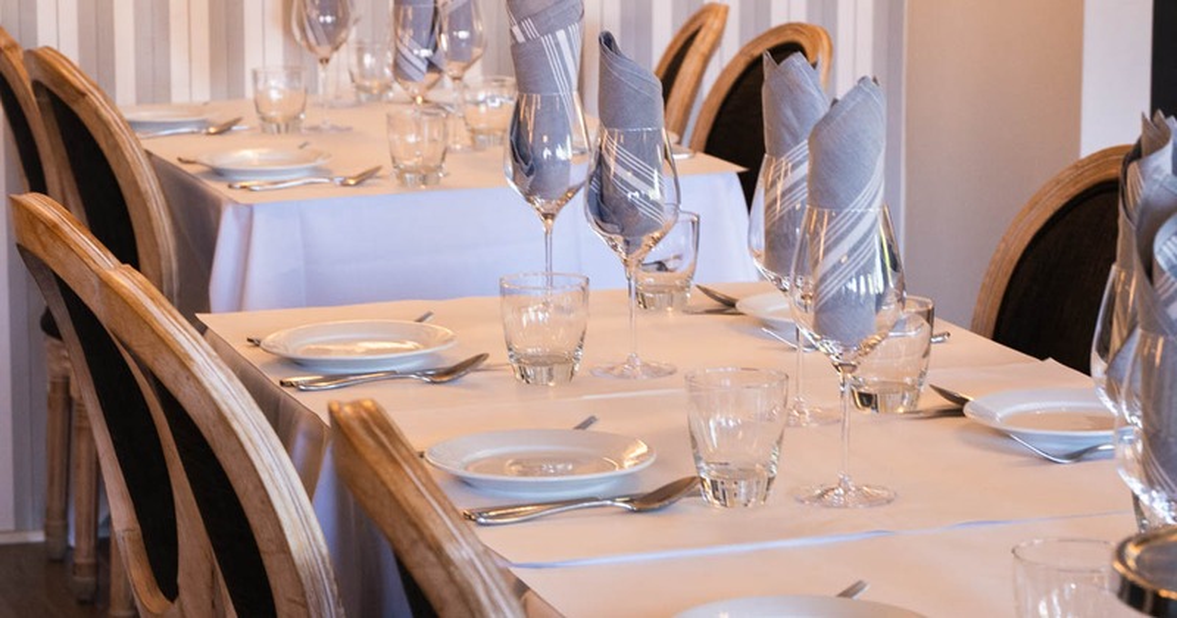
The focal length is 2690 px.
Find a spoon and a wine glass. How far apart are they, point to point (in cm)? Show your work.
Spoon: at (583, 503), depth ≈ 190.1 cm
Wine glass: at (846, 314), depth ≈ 190.7 cm
Offset in the image plane ≈ 23.0 cm
Depth offset = 190.7 - 190.1 = 0.6 cm
Distance = √(offset in the image plane² + depth offset²) = √(23.0² + 0.6²) = 23.0 cm
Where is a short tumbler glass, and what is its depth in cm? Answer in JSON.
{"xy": [736, 431], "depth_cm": 189.9}
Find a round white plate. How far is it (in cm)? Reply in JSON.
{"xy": [540, 459], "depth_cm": 202.9}
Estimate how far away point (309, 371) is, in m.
2.332
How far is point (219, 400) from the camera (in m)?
1.801
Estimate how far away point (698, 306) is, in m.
2.686
